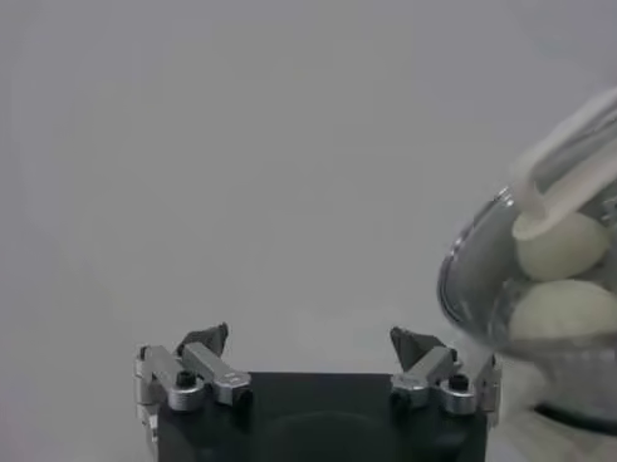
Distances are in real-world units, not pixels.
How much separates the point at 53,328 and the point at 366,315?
0.49 m

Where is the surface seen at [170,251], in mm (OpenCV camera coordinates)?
(-212, 32, 625)

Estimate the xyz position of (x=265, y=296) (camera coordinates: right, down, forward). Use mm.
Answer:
(-69, 105, 655)

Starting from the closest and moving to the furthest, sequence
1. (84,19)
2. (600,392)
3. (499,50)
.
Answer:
(600,392) < (84,19) < (499,50)

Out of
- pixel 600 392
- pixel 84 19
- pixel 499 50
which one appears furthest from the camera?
pixel 499 50

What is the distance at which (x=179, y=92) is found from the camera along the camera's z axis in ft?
1.91

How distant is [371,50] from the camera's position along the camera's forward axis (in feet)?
1.96

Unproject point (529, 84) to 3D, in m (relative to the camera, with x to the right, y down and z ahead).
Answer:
(0.335, -0.222, 0.634)

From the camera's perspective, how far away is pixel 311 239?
25.17 inches

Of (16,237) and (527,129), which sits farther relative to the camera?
(527,129)

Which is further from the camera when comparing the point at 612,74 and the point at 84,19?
the point at 612,74

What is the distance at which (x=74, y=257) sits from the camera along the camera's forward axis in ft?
2.00

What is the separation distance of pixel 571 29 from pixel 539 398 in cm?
59.4

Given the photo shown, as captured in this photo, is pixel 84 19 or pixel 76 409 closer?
pixel 84 19

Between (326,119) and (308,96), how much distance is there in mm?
42

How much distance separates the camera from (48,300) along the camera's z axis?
2.011 feet

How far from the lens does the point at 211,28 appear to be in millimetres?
567

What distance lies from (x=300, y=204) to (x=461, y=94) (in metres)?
0.29

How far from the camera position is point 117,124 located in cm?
58.0

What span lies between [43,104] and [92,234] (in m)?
0.19

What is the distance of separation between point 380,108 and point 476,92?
15.3 centimetres

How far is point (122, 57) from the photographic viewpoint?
56.1 cm

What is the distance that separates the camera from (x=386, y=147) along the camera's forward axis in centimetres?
63.1
